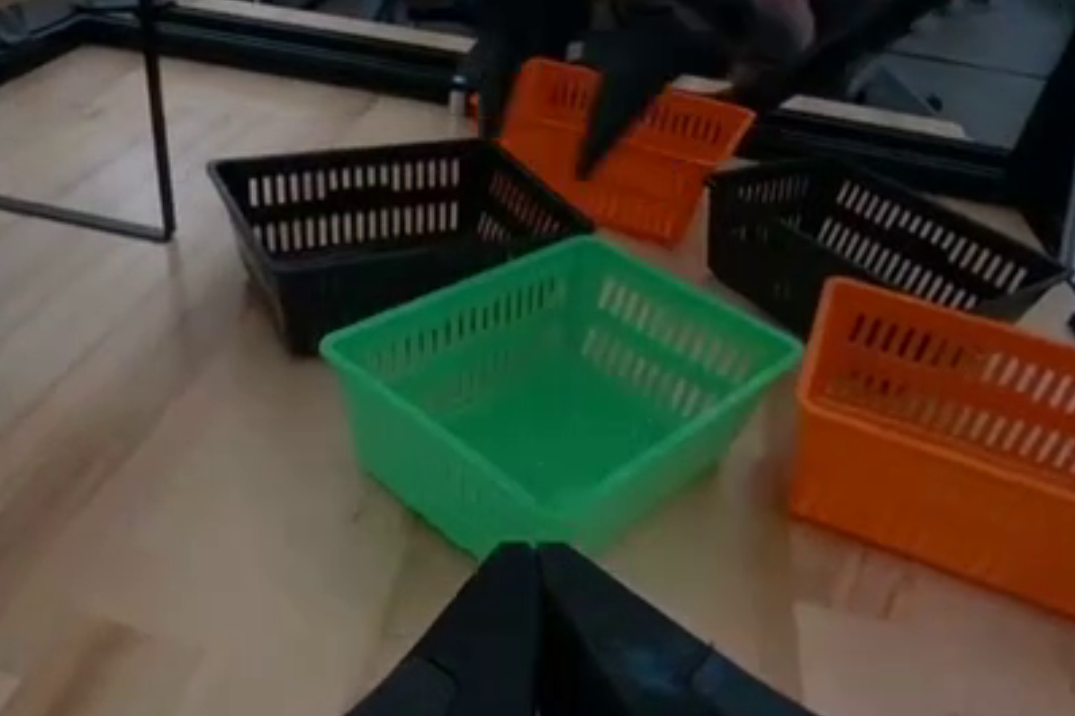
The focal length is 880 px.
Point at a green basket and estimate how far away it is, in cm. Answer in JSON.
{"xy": [555, 387], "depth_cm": 40.5}
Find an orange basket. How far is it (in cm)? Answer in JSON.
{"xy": [1035, 425], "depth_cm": 37.7}
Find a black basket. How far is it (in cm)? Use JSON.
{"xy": [368, 225], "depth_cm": 49.6}
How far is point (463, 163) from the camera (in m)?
0.503
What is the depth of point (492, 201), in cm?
50.9
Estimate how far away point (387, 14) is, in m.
2.444
